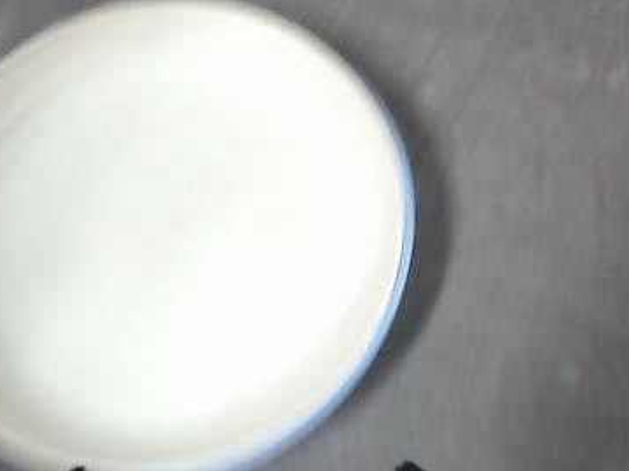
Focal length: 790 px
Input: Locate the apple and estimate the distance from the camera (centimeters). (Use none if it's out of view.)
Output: none
Input: Need depth of the surface at (72, 44) from the camera.
Output: approximately 35.3 centimeters
Input: Find a white plate. Give the pixel, then the depth in centimeters. (Use none if it's out of view.)
Output: (158, 236), 33.0 centimeters
Input: Work out how far the surface at (546, 416) is from the camera's viewpoint.
Output: approximately 27.8 centimeters
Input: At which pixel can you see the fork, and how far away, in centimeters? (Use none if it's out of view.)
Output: none
